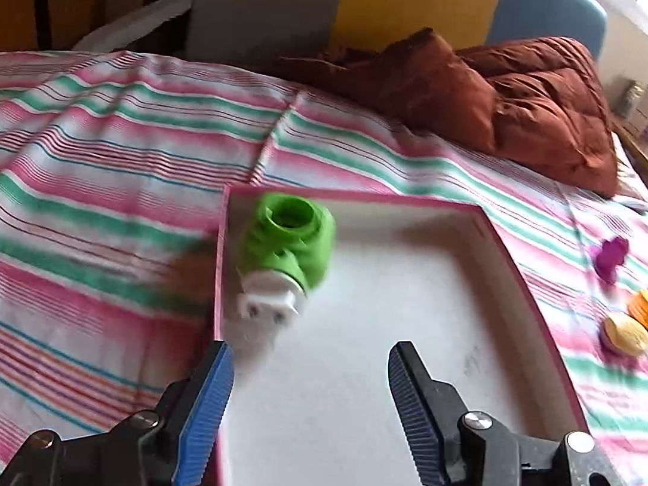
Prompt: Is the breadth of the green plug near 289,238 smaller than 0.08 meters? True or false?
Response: true

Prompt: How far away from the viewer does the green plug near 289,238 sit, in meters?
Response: 0.184 meters

